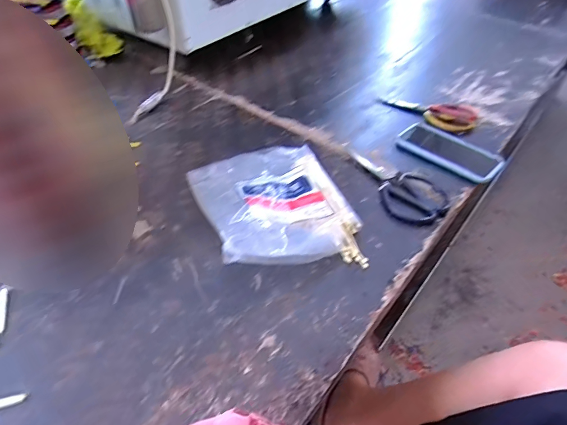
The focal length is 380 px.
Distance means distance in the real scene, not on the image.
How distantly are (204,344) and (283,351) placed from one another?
3.35 inches

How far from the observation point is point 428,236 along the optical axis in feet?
1.738

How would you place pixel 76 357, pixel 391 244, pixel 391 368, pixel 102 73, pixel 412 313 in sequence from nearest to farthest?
1. pixel 76 357
2. pixel 391 244
3. pixel 102 73
4. pixel 391 368
5. pixel 412 313

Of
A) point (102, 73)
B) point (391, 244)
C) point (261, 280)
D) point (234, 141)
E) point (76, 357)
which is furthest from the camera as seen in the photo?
point (102, 73)

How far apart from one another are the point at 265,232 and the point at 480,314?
879 millimetres

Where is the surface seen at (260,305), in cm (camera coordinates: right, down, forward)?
(-2.7, 11.0, 44.6)

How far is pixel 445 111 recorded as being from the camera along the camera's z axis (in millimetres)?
756

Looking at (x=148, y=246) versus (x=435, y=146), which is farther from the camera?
(x=435, y=146)

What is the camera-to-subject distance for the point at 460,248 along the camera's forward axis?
1.201 m

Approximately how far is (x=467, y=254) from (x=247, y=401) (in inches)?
40.37

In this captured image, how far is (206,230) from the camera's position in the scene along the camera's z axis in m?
0.527

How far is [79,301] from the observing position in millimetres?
445

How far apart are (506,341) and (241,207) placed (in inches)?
35.65

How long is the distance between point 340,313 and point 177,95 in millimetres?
576

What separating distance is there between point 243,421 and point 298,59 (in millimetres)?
888

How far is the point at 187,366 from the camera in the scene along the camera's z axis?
391 mm

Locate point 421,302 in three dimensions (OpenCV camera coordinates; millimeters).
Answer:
(388, 254, 1070)

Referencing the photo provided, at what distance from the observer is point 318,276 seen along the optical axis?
0.476 metres

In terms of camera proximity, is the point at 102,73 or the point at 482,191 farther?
the point at 482,191

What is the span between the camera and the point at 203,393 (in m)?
0.375

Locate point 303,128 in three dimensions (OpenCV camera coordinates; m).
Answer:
(0.039, -0.159, 0.721)

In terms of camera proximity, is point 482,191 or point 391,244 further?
point 482,191

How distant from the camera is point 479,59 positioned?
3.561 ft
